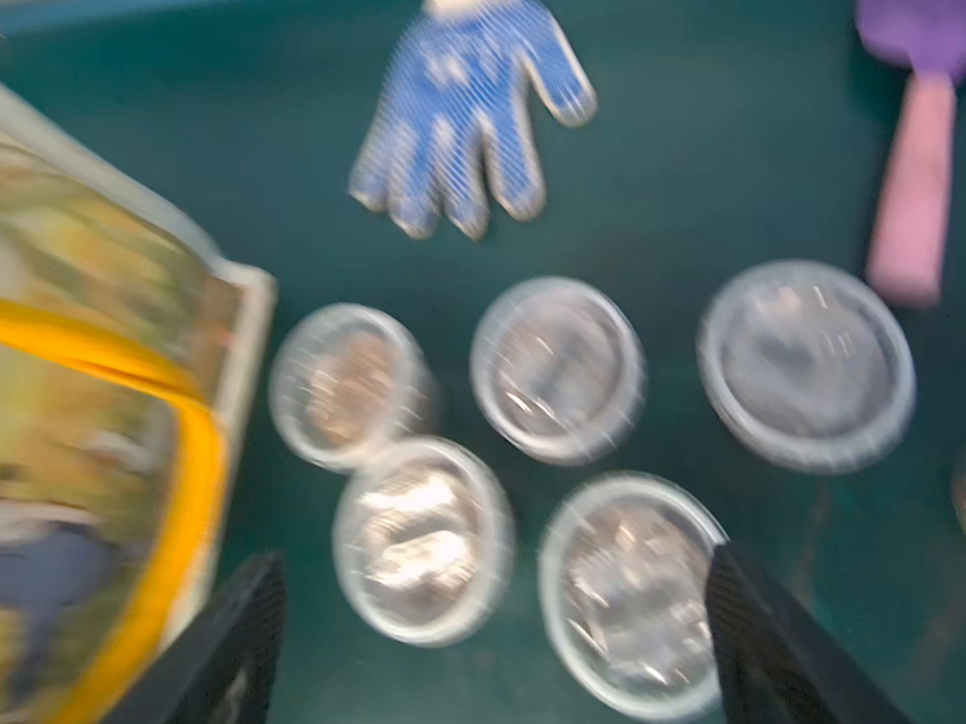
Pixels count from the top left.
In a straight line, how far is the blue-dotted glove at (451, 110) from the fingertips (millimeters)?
350 mm

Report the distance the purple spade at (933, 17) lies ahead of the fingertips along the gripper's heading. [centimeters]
28.2 cm

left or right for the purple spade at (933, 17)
right

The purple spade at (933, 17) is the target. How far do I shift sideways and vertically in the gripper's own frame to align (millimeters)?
254 mm right, 71 mm up

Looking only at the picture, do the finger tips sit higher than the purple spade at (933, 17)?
no

